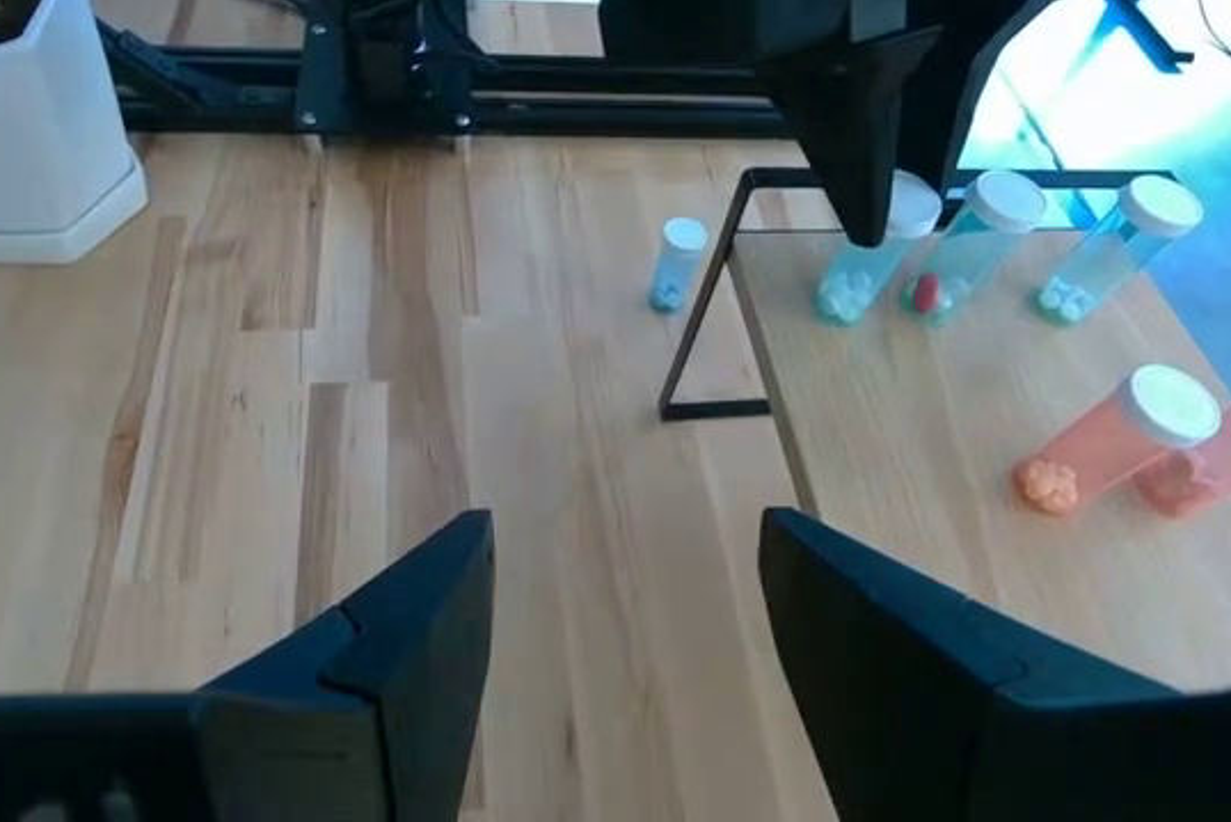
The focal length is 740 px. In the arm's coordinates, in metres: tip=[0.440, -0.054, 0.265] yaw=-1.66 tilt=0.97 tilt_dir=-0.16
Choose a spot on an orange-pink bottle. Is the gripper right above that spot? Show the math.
Orange-pink bottle: at (1156, 420)
Where the gripper would land: (528, 797)
Offset right in the image: about 0.169 m
Offset up in the image: about 0.073 m
Image right, in the arm's axes = (cos(yaw), sin(yaw)) = (cos(-1.66), sin(-1.66)) = (-0.089, -0.996)
Image up, in the arm's axes = (-sin(yaw), cos(yaw)) = (0.996, -0.089)
Move = offset right * image right + offset up * image up = 0.169 * (-0.089, -0.996) + 0.073 * (0.996, -0.089) = (0.058, -0.175) m
Target = tip + move = (0.440, -0.054) + (0.058, -0.175) = (0.498, -0.229) m
Distance to move = sqrt(0.058^2 + (-0.175)^2) = 0.184 m
Lined up (within 0.02 m)? 0.184 >= 0.02, so no
